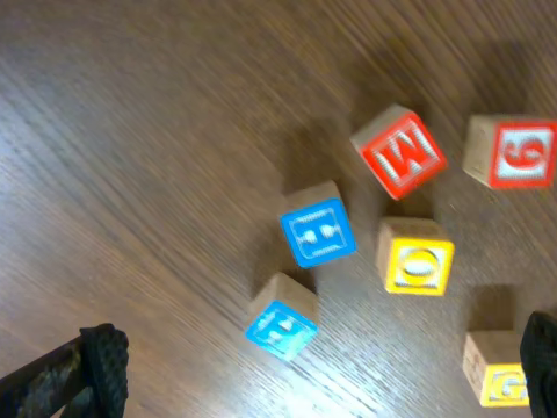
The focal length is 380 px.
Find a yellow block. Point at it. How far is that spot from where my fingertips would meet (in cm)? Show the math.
Where the fingertips would meet: pixel (309, 343), depth ≈ 9.5 cm
Yellow block: pixel (419, 267), depth ≈ 18.9 cm
Ahead = object depth − fingertip depth = 18.9 − 9.5 = 9.4 cm
Right of the fingertips ≈ 5.4 cm
Down from the fingertips ≈ -0.5 cm
Total distance = √(ahead² + right² + down²) = √(9.4² + 5.4² + (-0.5)²) = 10.9 cm
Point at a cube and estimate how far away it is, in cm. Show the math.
Location: (512, 151)
Opposite edges: (511, 189), (513, 117)
Size in pixels = √((513 − 511)² + (189 − 117)²) = 72 px
Physical size ≈ 3.3 cm
Depth = focal length × physical size / size in pixels = 380 × 3.3 / 72 = 17.4 cm
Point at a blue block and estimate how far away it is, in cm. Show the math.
Location: (316, 225)
Opposite edges: (288, 243), (348, 223)
Size in pixels = √((348 − 288)² + (243 − 223)²) = 63 px
Physical size ≈ 3.0 cm
Depth = focal length × physical size / size in pixels = 380 × 3.0 / 63 = 18.1 cm
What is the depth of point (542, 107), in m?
0.19
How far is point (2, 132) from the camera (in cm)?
19.6
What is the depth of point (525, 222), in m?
0.21
